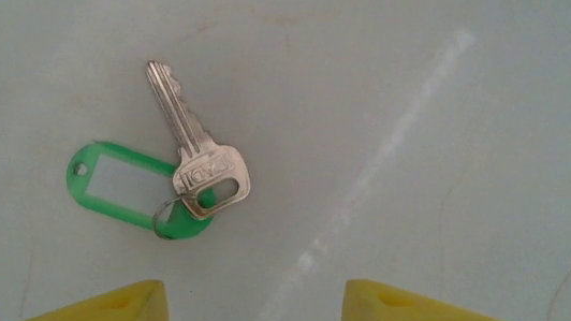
1. In a selfie-style mirrored version of this photo, is the green plastic tag at [123, 186] on the left side?
no
2. Seen from the wrist camera, if the green plastic tag at [123, 186] were carried over to a box held by the gripper, which way would the green plastic tag at [123, 186] move, right or left?
right
3. Which side edge of the image is the keys at [196, 146] close to, left or right?
left
